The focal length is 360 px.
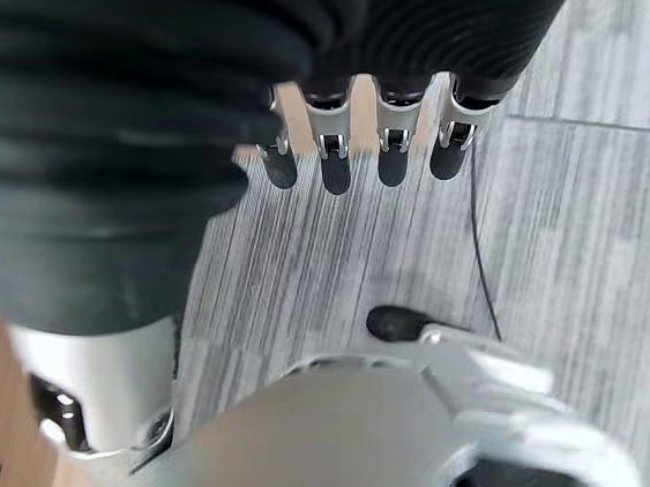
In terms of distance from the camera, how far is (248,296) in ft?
2.15

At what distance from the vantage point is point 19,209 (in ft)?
0.17

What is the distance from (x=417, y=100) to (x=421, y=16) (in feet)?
0.19

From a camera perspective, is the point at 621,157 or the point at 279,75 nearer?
the point at 279,75

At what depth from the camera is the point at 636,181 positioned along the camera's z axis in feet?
1.85

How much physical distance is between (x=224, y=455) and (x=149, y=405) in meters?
0.04

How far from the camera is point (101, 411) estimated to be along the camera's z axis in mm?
73

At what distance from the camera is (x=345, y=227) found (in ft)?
2.10

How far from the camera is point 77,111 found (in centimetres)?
4.9

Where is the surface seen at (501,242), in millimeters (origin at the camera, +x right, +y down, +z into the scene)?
(281, -1, 587)

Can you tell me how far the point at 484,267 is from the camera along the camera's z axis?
587 millimetres

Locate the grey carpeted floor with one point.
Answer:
(594, 210)

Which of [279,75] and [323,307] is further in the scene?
[323,307]

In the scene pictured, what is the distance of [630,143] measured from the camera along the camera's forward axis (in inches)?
22.53

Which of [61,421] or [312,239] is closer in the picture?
[61,421]

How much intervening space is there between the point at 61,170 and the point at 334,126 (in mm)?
114

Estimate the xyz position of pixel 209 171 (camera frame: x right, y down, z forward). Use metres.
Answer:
(-0.021, -0.013, 0.068)

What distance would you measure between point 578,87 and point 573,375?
45.1 centimetres
